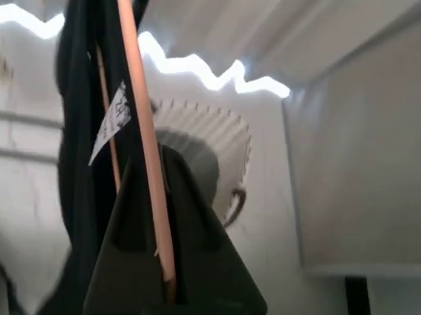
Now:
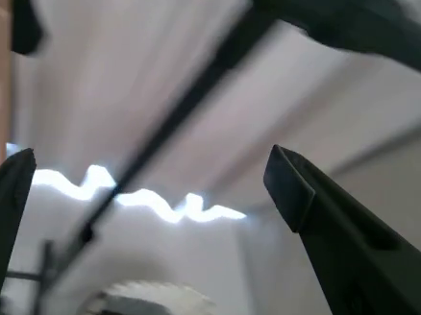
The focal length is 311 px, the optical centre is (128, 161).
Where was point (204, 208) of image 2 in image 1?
[246, 78]
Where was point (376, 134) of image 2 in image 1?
out of view
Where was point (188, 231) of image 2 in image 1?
[230, 99]
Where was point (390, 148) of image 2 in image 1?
out of view
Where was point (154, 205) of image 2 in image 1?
[198, 72]
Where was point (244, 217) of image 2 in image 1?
[289, 92]
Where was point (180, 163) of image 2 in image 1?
[225, 18]
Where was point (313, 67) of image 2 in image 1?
out of view
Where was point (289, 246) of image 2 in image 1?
[333, 109]
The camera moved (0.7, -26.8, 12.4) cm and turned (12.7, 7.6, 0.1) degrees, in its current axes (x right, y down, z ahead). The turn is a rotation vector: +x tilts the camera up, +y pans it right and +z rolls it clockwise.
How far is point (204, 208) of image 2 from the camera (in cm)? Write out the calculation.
Same point in image 1: (246, 78)
Lens distortion: small
Corrected for the turn = (246, 78) rotated by (-12.7, -7.6, -0.1) degrees = (198, 151)
Disparity in y = 151 - 208 = -57 px
Pixels from centre = 151 - 161 = -10 px
Depth = (focal length · move down - pixels from centre · move ahead) / disparity = (311 · (-26.8) - (-10) · 12.4) / (-57) = (-8334.8 - (-124)) / (-57) = -8210.8 / (-57) = 144.0 cm
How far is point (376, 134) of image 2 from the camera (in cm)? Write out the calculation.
Same point in image 1: out of view, so can't triangulate
Estimated depth ≈ 93.2 cm
